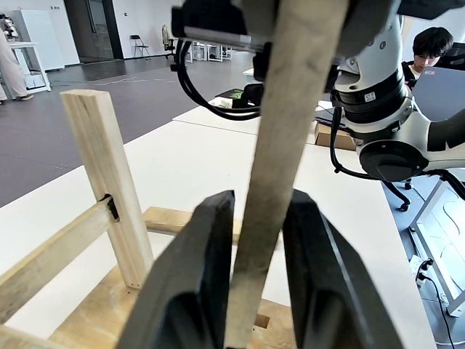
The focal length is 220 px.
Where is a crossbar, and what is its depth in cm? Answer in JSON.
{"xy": [43, 254], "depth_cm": 14.8}
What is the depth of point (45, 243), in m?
0.15
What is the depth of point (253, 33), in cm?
6.9
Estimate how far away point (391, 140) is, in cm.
26.8
